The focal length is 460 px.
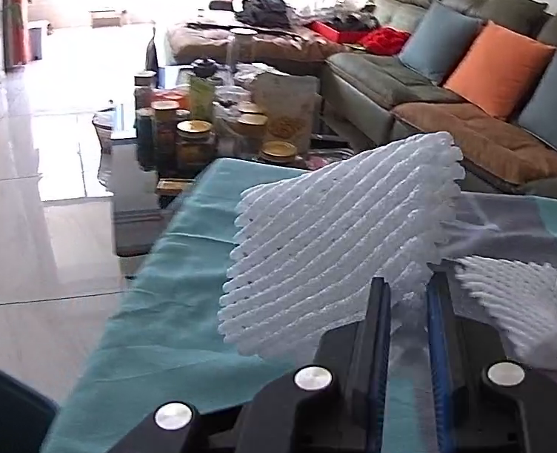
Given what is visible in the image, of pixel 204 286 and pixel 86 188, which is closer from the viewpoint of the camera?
pixel 204 286

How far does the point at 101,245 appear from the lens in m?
1.512

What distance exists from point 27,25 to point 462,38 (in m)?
3.363

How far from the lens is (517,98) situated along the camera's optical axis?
1.625m

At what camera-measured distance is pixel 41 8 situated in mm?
4001

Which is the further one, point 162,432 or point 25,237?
point 25,237

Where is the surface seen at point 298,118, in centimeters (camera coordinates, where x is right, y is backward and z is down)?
(4.6, -114.7, -27.6)

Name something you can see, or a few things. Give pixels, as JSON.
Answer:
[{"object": "white foam fruit net", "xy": [339, 255]}]

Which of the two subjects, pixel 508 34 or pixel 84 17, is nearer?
pixel 508 34

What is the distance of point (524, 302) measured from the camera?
267 millimetres

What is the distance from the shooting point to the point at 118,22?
4380mm

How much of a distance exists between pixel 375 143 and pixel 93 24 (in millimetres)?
3873

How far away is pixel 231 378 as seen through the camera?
0.249 m

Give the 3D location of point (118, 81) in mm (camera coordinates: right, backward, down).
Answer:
(-1163, -2935, -946)

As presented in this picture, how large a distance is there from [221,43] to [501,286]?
85.27 inches

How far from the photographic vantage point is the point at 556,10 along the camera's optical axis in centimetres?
176.9

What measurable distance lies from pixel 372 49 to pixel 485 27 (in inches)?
28.29

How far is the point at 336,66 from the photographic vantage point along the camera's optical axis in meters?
2.212
